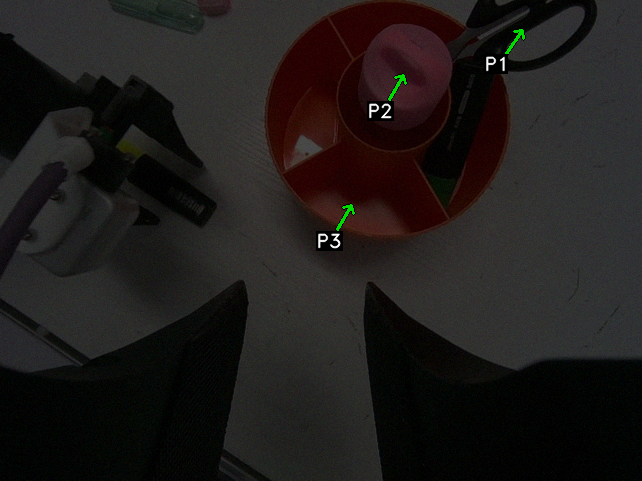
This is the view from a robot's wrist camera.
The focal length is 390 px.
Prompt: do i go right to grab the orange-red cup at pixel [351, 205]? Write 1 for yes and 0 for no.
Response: 1

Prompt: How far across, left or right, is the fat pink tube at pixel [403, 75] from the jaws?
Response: 4.3 centimeters to the right.

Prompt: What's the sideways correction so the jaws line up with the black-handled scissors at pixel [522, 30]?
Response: 11.7 centimeters to the right.

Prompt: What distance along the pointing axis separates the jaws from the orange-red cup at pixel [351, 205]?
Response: 13.4 centimeters.

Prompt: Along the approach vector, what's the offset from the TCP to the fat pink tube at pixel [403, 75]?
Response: 9.0 centimeters.

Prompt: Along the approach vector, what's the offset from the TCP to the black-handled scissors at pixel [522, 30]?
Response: 14.9 centimeters.

